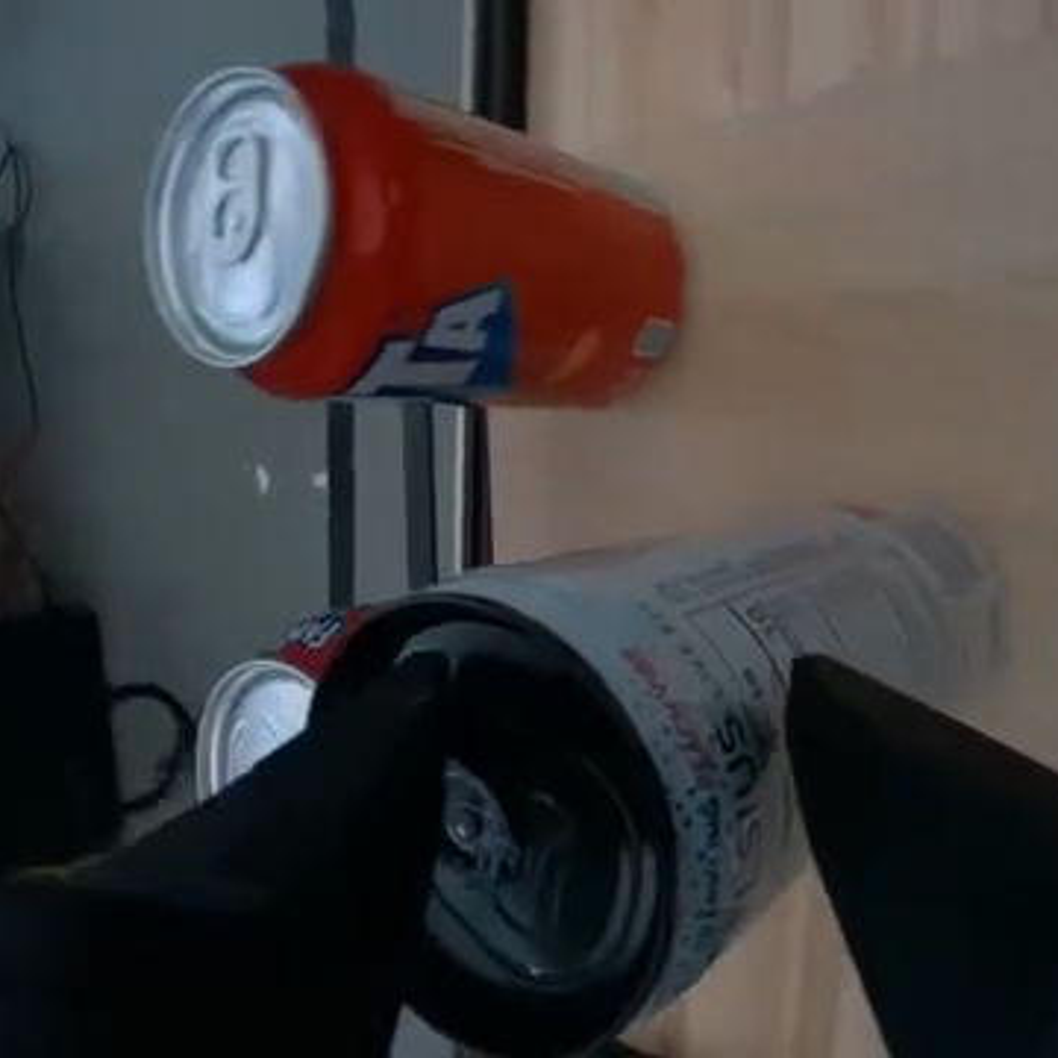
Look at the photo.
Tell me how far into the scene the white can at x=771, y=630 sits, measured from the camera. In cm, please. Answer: 13.5 cm
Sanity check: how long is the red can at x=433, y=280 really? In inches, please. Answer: 5.0 in
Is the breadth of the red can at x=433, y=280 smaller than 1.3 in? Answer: no
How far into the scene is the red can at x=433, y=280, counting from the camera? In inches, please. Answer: 7.0 in
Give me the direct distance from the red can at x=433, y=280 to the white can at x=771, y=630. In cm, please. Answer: 9.1 cm
